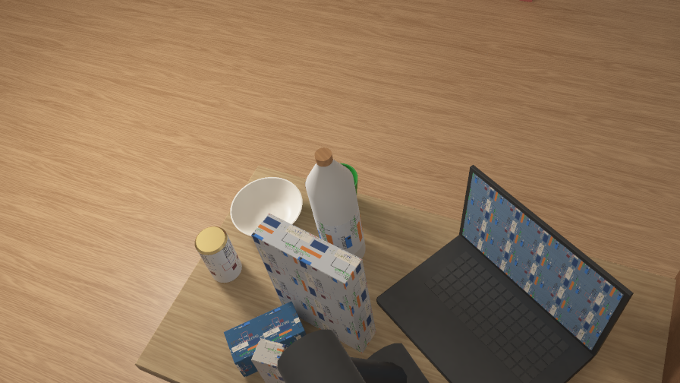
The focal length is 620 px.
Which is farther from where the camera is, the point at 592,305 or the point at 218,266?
the point at 218,266

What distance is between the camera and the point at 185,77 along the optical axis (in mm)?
2763

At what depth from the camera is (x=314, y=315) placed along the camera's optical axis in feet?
3.80

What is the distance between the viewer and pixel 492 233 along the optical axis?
1171 millimetres

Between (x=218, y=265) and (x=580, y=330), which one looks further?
(x=218, y=265)

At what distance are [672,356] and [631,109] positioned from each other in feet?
4.98

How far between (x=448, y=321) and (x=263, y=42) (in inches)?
78.22

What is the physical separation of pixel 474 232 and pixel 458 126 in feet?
4.03

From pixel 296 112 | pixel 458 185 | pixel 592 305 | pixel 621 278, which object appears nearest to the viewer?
pixel 592 305

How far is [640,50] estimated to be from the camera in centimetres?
250.9

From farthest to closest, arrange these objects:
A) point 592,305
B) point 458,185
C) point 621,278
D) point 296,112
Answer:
point 296,112
point 458,185
point 621,278
point 592,305

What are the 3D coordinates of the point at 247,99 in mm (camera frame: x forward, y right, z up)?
(2626, -390, 386)

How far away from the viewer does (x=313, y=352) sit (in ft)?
2.64

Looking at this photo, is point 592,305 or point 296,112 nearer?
point 592,305

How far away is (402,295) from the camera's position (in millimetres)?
1213

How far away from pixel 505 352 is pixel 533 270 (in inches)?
6.14

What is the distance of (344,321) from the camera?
3.547ft

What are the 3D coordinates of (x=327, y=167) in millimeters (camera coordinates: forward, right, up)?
(1067, -22, 41)

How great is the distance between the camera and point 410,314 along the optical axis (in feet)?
3.90

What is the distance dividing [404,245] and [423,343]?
22.5cm

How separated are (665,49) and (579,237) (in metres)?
1.00

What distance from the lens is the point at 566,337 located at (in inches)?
44.22

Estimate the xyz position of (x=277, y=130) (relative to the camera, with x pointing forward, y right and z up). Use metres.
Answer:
(2.499, -0.252, 0.246)
